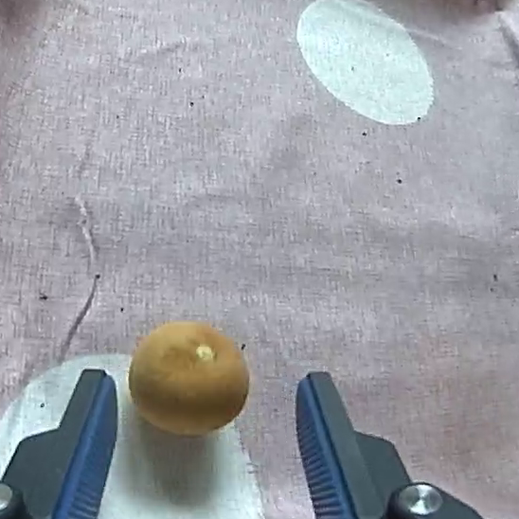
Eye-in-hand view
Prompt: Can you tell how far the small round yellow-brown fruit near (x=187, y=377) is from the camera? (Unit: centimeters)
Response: 11.9 cm

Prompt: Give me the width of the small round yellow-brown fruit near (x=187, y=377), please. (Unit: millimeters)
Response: 26 mm

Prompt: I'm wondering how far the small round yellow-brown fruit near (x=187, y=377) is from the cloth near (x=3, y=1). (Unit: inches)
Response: 4.9 in

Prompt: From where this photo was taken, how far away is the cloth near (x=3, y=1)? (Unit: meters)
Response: 0.160 m

